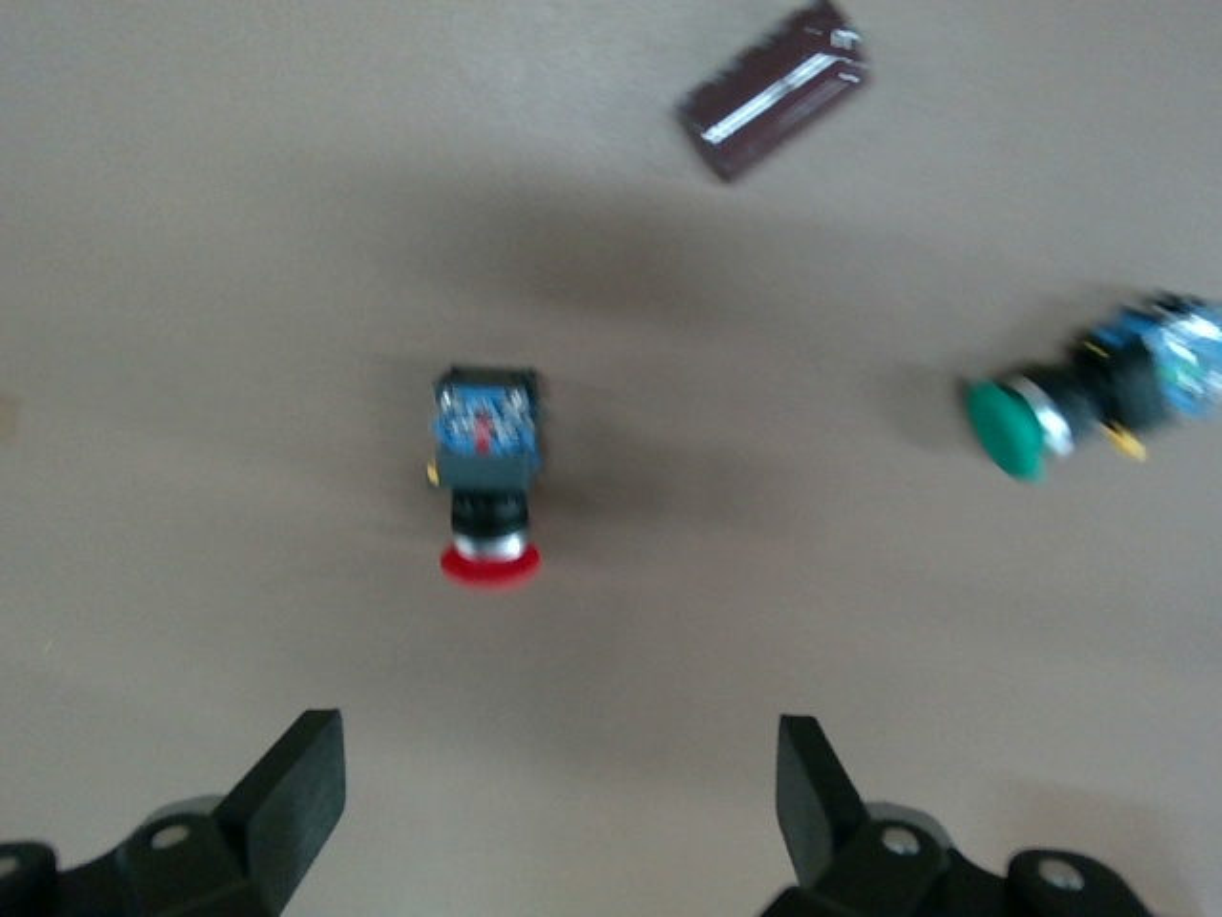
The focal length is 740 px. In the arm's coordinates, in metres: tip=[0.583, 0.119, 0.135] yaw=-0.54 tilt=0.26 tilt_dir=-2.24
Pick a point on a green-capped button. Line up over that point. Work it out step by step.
Green-capped button: pixel (1079, 400)
Going straight down, the gripper lands at: (595, 482)
Error right in the picture ≈ 0.168 m
Error up in the picture ≈ 0.040 m
Picture right, in the arm's axes = (cos(yaw), sin(yaw)) = (cos(-0.54), sin(-0.54)) = (0.858, -0.514)
Picture up, in the arm's axes = (-sin(yaw), cos(yaw)) = (0.514, 0.858)
Move = error right * picture right + error up * picture up = 0.168 * (0.858, -0.514) + 0.040 * (0.514, 0.858) = (0.165, -0.052) m
New position = tip + move = (0.583, 0.119) + (0.165, -0.052) = (0.748, 0.067) m
Length of the move = sqrt(0.165^2 + (-0.052)^2) = 0.173 m
Lined up before moving (within 0.02 m)? 0.173 >= 0.02, so no
